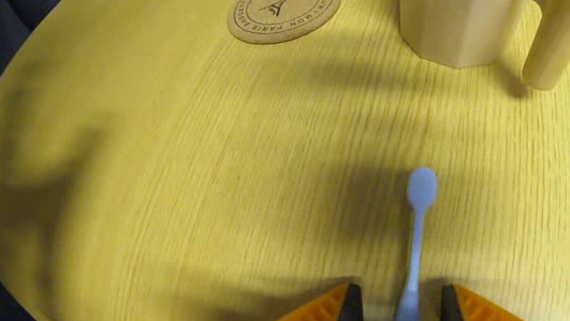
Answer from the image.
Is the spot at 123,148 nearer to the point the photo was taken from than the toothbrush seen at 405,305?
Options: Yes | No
No

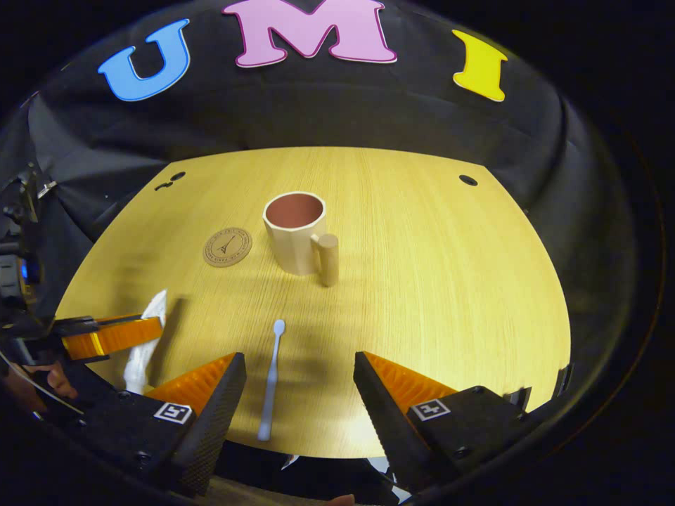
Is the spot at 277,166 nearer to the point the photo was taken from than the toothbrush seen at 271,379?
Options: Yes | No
No

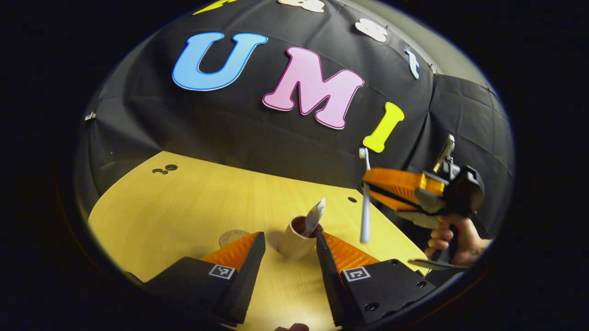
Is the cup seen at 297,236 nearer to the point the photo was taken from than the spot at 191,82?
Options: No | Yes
Yes

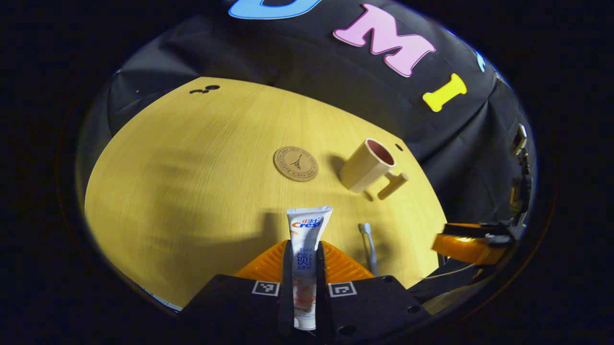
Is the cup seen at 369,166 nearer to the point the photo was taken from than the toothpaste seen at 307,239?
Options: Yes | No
No

